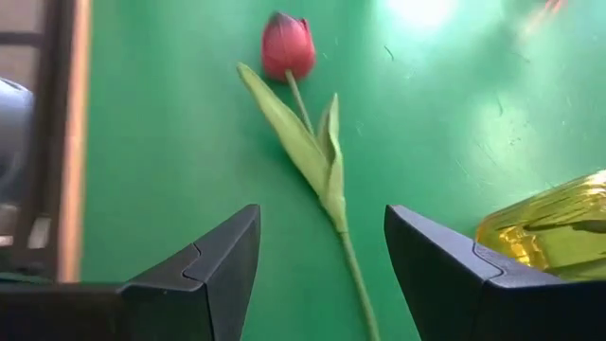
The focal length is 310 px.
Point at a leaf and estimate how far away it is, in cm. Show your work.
Position in the image: (299, 143)
Endpoints: (254, 72), (325, 184)
Span in pixels = sqrt((325 - 254)^2 + (184 - 72)^2) = 133 px
Actual span: about 7.8 cm
Distance from the camera = focal length * actual span / span in pixels = 310 * 7.8 / 133 = 18.2 cm
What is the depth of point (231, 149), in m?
0.190
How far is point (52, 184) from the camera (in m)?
0.158
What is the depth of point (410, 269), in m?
0.087
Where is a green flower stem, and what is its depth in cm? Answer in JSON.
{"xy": [289, 72], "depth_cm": 20.5}
